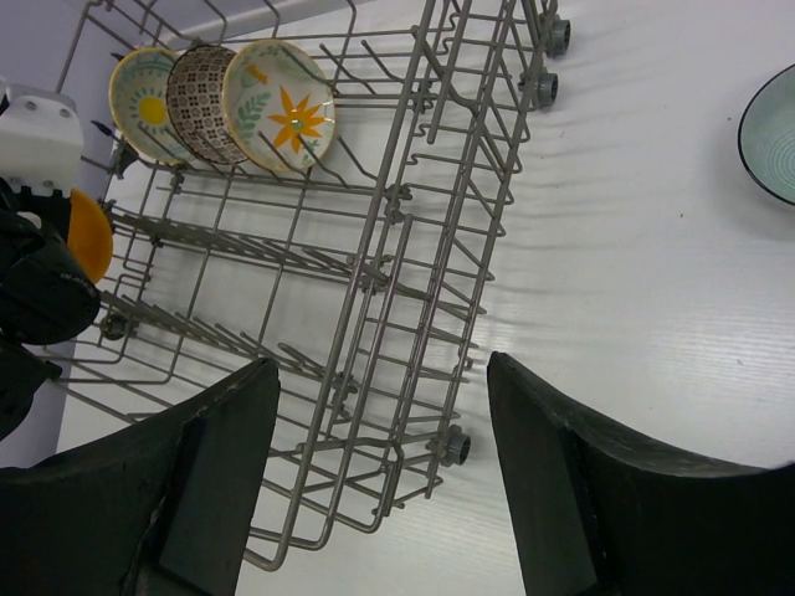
whats the distance gripper tips -> the brown patterned bowl at [194, 87]
(1) 0.73 m
(2) 1.24 m
(3) 0.43 m
(4) 2.10 m
3
What direction, left or right, puts the gripper in line with the leaf-pattern bowl at [277, 99]?
(1) left
(2) right
1
Sideways move to line up with the teal bowl at [765, 135], please.
(1) right 0.27 m
(2) left 0.27 m
1
Along the gripper's axis, how far is the teal bowl at [765, 135] ahead of the jaws?
(1) 0.35 m
(2) 0.23 m
2
